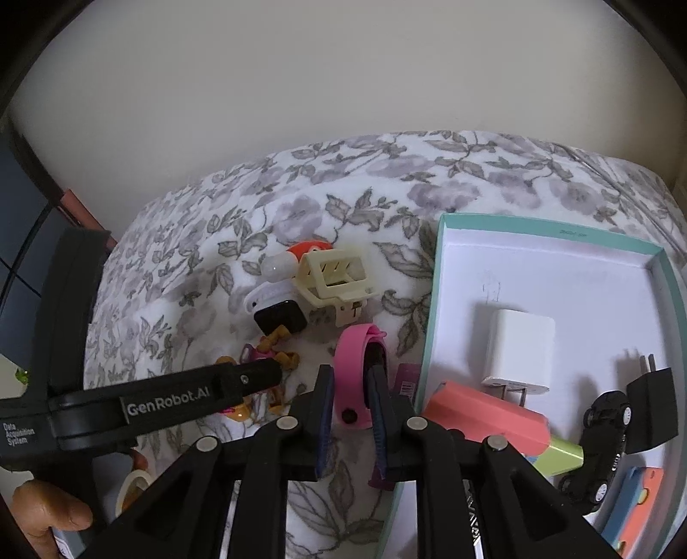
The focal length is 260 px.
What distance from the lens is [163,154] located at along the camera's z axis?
463mm

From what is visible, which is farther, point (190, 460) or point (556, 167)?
point (556, 167)

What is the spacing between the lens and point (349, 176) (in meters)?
0.29

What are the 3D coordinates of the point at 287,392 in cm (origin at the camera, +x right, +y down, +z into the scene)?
(-4.5, 6.5, 18.3)

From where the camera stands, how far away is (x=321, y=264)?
0.17 metres

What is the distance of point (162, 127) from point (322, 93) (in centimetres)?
41.1

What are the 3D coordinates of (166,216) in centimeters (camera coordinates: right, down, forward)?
(-40.2, -19.2, 46.3)

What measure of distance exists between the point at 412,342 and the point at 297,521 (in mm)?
150

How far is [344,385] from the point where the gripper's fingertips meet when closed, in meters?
0.009

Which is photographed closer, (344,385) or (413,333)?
(344,385)

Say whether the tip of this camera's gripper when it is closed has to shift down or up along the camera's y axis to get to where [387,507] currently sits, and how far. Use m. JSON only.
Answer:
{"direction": "down", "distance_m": 0.087}

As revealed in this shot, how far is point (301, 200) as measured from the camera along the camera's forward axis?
0.28m

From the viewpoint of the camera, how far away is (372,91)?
11.31 inches

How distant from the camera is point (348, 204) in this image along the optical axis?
260 mm

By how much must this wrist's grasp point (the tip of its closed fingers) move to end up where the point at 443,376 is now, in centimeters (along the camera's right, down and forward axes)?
(5.9, 0.9, 2.4)

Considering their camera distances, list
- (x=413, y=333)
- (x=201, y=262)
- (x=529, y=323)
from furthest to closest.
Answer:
(x=201, y=262)
(x=413, y=333)
(x=529, y=323)

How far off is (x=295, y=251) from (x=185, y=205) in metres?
0.42

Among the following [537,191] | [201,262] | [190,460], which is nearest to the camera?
[190,460]

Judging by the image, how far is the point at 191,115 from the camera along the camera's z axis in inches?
14.47

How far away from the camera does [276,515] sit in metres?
0.04

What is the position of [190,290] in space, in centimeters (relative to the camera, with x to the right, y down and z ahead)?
(-18.9, -1.5, 27.8)

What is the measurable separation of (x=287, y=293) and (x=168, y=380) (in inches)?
4.75

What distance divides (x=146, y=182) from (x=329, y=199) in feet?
2.28

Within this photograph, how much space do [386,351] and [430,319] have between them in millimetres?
36

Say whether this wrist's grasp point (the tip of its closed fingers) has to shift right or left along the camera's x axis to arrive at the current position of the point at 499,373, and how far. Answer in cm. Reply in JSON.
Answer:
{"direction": "right", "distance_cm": 7.8}

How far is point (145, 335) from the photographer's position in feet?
0.90
